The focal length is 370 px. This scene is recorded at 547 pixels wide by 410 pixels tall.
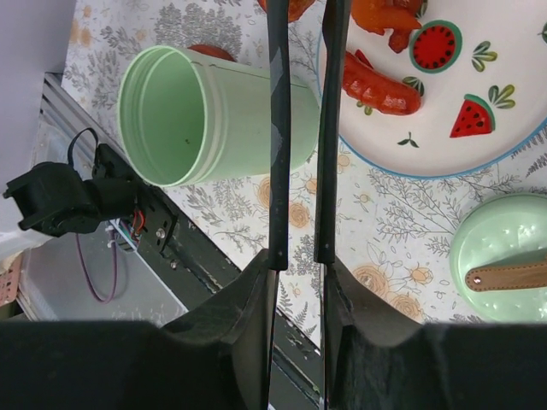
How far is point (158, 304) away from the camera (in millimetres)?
591

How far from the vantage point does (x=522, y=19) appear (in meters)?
0.26

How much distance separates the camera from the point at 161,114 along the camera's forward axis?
0.34 m

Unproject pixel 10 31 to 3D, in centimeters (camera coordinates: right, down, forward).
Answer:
(-41.8, -27.8, 62.1)

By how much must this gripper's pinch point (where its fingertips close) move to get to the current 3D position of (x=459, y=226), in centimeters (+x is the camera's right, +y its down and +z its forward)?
(14.7, -0.2, 15.3)

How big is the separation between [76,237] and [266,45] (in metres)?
0.51

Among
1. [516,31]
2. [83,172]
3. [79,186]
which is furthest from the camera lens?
[83,172]

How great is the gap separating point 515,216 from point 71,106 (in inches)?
26.70

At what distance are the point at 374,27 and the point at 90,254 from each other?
2.037 ft

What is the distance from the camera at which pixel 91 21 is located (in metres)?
0.58

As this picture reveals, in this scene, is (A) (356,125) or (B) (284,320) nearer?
(A) (356,125)

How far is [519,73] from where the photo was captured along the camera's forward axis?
26.2cm

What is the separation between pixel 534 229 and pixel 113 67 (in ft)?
1.89

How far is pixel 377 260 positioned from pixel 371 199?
0.06m

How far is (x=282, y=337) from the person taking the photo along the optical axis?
0.45 m

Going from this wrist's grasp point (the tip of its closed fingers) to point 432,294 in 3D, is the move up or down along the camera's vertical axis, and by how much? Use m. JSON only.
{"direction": "down", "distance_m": 0.063}

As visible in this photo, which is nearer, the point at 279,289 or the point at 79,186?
the point at 279,289

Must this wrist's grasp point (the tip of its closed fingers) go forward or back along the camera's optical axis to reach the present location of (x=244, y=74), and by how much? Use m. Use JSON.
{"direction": "forward", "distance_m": 0.148}

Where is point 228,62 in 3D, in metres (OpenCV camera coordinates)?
(-0.035, -0.112, 0.295)

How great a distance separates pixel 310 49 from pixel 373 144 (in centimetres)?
12.1

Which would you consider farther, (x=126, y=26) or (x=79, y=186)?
(x=126, y=26)

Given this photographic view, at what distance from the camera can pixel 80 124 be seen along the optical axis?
2.114 feet

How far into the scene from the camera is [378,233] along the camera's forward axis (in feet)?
1.17

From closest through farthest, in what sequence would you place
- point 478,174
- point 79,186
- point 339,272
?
point 339,272, point 478,174, point 79,186

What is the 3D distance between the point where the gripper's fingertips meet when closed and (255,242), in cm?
30.8

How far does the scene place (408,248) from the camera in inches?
13.45

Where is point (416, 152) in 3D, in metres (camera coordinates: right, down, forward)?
(0.125, -0.046, 0.314)
